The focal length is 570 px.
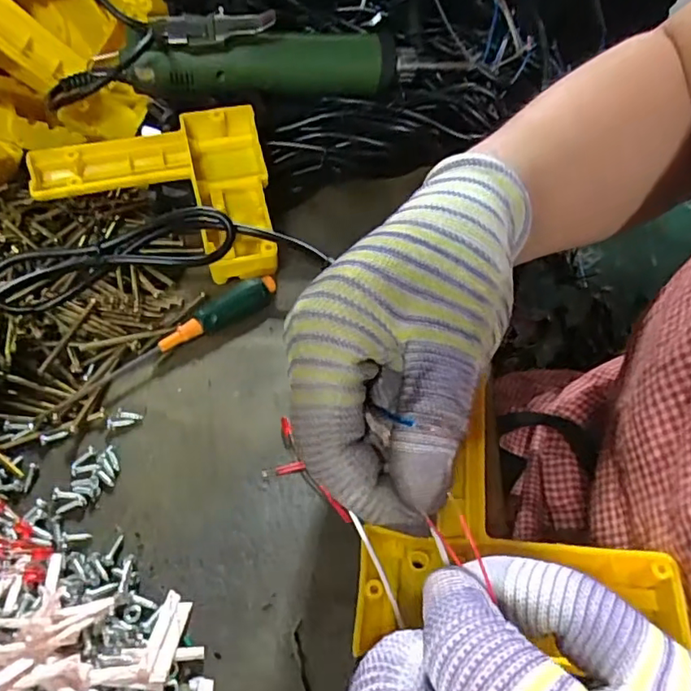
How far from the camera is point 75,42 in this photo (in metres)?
0.45

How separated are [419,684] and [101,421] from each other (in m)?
0.21

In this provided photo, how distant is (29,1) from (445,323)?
425 mm

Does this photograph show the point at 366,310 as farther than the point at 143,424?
No

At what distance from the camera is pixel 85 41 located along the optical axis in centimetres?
44.6

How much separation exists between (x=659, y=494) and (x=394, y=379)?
0.12 meters

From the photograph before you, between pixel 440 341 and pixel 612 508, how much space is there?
0.14 metres

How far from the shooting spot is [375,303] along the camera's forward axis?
0.19 m

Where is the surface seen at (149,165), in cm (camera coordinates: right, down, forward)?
(-12.6, -11.5, 36.9)

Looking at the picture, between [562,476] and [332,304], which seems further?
[562,476]

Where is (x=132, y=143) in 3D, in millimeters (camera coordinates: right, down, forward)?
(-133, -125, 357)

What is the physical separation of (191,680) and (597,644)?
5.85 inches

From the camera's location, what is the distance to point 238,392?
0.30 metres

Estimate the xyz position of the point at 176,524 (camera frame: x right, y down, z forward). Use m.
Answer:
(-0.078, 0.082, 0.257)

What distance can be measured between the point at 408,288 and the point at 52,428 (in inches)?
8.13

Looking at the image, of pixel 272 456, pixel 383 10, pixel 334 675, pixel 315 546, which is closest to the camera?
pixel 334 675

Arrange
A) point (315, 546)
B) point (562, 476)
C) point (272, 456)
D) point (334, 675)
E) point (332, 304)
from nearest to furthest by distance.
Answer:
point (332, 304)
point (334, 675)
point (315, 546)
point (272, 456)
point (562, 476)

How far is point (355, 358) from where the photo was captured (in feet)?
0.61

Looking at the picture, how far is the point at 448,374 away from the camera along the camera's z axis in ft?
0.63

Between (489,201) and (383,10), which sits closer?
(489,201)

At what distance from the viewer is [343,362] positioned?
18.5cm

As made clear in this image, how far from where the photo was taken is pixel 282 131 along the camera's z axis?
417 mm

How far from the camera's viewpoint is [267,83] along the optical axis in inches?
15.65
